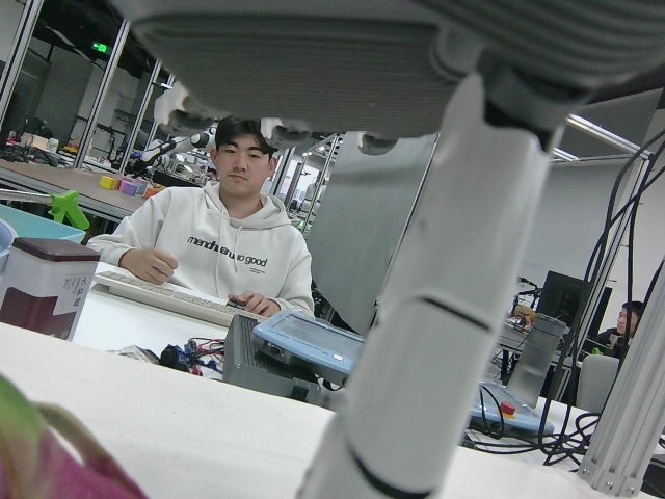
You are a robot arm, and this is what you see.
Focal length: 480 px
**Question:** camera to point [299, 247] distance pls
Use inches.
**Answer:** Roughly 59.4 inches from the viewpoint.

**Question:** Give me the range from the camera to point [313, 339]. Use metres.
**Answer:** Its depth is about 0.726 metres.

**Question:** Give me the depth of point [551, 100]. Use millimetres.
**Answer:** That's 80 millimetres.

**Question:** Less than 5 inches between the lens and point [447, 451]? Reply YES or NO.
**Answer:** YES

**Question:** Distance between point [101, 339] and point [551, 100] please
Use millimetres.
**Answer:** I'd say 722 millimetres.

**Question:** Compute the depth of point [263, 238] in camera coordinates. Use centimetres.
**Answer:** Looks like 145.8 centimetres.

